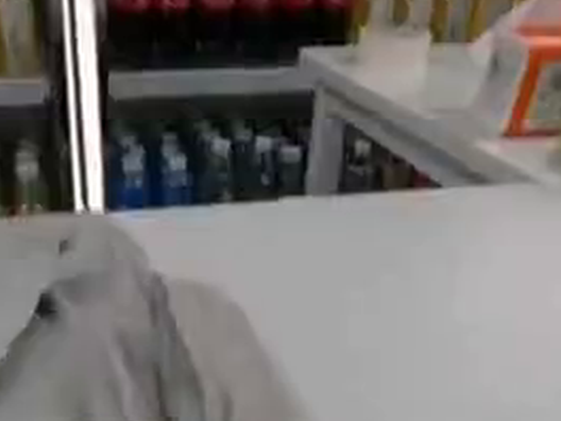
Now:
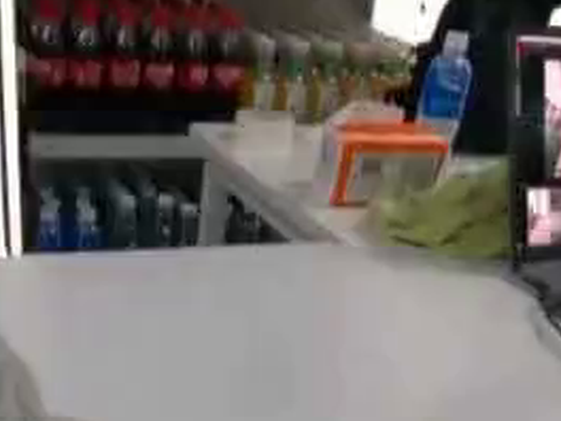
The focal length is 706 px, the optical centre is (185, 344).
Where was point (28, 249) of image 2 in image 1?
[110, 205]
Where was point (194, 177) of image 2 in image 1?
[294, 115]
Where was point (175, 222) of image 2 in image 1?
[275, 169]
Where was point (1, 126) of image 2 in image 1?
[76, 63]
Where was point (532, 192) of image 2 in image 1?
out of view
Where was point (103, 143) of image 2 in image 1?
[194, 78]
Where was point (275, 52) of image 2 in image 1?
out of view
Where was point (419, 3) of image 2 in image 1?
out of view
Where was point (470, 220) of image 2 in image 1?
out of view
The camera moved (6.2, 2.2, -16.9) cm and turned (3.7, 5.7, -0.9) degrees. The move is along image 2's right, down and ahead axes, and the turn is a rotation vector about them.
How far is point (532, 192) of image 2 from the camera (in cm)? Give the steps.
Same point in image 1: out of view, so can't triangulate
Depth by eye ≈ 72.6 cm
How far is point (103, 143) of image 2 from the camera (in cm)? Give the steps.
Same point in image 1: (194, 78)
Lens distortion: small
Without the rotation = (194, 78) rotated by (-3.7, -5.7, 0.9) degrees = (128, 128)
Parallax in x = 128 - 103 = 25 px
Pixels from centre = 128 - 185 = -57 px
Depth = (focal length · move right - pixels from centre · move ahead) / parallax = (706 · 6.2 - (-57) · (-16.9)) / 25 = (4377.2 - 963.3) / 25 = 3413.9 / 25 = 136.6 cm
